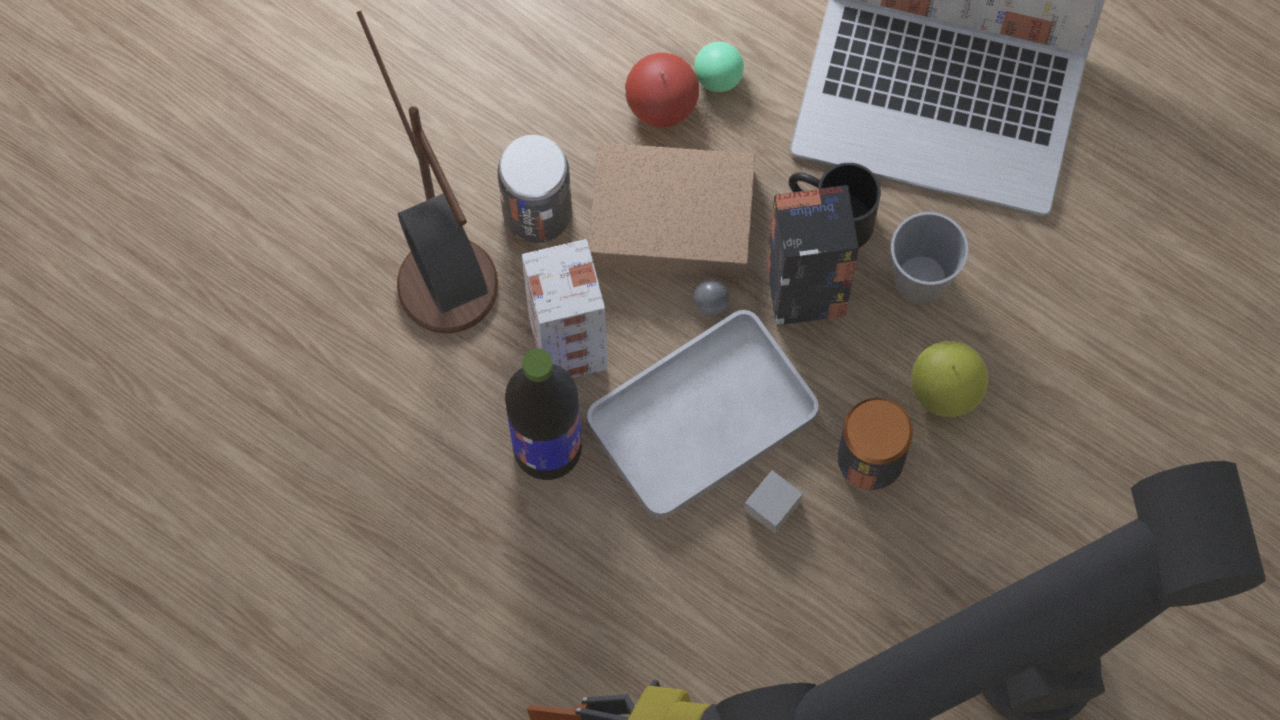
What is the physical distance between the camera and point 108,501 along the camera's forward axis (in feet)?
10.48

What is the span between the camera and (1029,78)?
333.1 cm

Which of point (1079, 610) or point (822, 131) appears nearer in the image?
point (1079, 610)

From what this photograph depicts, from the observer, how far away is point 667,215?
324.0 cm

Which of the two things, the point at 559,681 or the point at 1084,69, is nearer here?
the point at 559,681

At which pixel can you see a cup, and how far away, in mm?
[927,256], 3272 mm

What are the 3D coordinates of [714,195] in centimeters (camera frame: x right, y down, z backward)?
(8.3, -18.3, -324.7)

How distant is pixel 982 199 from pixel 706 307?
0.34 metres

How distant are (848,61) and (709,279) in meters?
0.31

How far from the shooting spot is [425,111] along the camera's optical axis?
3334mm

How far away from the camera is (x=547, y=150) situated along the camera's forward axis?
10.387ft

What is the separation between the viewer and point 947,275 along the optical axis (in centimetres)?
325.4

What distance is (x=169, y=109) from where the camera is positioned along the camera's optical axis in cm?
333.6

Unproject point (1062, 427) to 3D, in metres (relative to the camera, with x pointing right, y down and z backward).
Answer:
(0.465, 0.074, -3.216)

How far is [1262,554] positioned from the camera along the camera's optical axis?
317.1 cm

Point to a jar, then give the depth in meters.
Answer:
(535, 189), 3.152 meters

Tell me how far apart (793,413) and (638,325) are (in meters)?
0.20

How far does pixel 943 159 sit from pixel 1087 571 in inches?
30.74

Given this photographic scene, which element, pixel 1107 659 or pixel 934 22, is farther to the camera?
pixel 934 22
